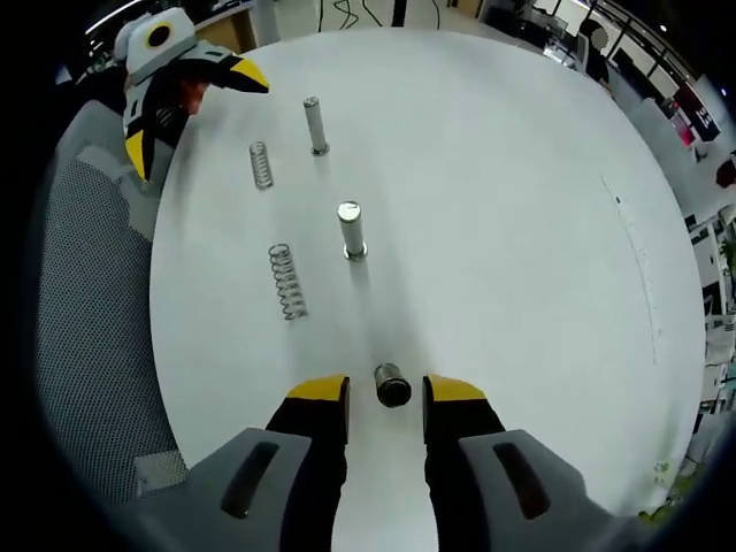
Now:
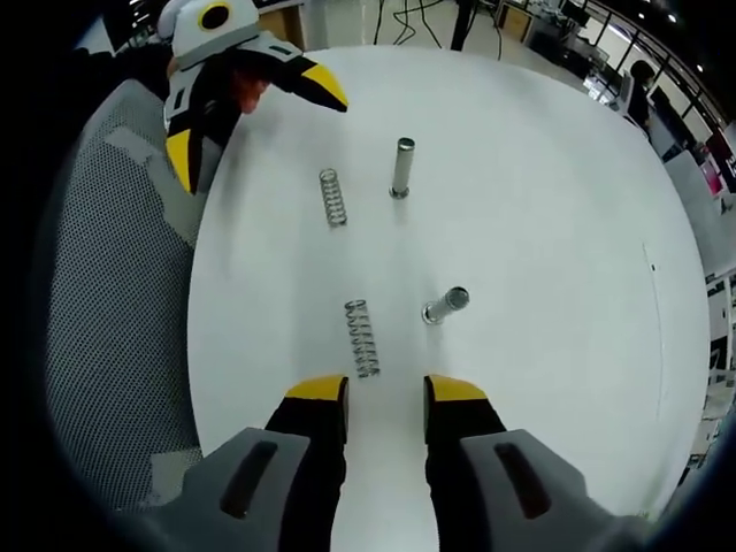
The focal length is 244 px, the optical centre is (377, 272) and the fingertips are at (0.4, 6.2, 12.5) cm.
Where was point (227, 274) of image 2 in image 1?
[181, 257]
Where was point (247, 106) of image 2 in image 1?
[192, 107]
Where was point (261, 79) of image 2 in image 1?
[201, 81]
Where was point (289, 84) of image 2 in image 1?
[223, 80]
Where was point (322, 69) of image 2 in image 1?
[247, 62]
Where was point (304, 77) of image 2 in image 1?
[232, 71]
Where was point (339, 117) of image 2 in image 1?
[272, 100]
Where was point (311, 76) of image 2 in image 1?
[238, 69]
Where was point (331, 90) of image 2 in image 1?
[254, 77]
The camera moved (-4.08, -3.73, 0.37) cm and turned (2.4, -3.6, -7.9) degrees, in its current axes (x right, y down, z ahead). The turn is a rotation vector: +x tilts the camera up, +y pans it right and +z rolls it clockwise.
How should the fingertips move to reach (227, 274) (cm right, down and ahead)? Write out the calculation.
Match in image 1: (181, 257)
Lens distortion: too large to triangulate
Depth ~ 17.8 cm
Right of the camera ~ -12.7 cm
Down from the camera ~ 0.2 cm
From the fingertips = (right, down, depth) - fingertips = (-12.7, 0.2, 17.8) - (0.4, 6.2, 12.5) = (-13.1, -6.0, 5.3) cm
Between the fingers? no
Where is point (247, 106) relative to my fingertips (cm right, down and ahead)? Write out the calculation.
Match in image 1: (192, 107)
Lens distortion: too large to triangulate
Depth ~ 16.7 cm
Right of the camera ~ -12.3 cm
Down from the camera ~ -15.7 cm
From the fingertips = (right, down, depth) - fingertips = (-12.3, -15.7, 16.7) - (0.4, 6.2, 12.5) = (-12.7, -21.9, 4.2) cm
Between the fingers? no
